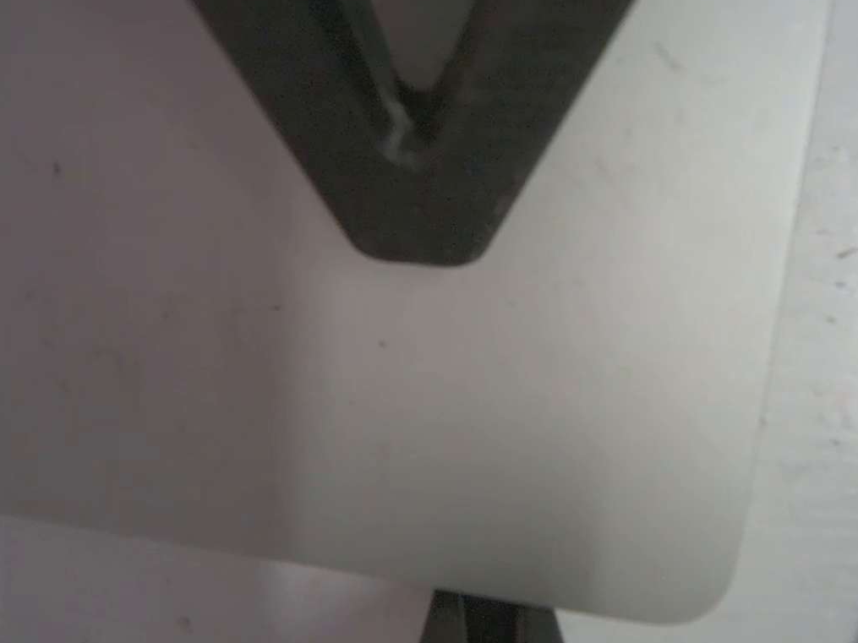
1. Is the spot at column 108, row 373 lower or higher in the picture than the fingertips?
Higher.
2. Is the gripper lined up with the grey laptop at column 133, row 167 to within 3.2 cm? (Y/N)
N.
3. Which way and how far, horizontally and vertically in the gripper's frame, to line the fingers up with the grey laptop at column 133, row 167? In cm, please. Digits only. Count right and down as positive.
(-4.8, -6.1)
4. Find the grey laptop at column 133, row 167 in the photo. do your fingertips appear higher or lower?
Lower.
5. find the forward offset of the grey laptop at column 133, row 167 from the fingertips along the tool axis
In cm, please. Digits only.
2.0
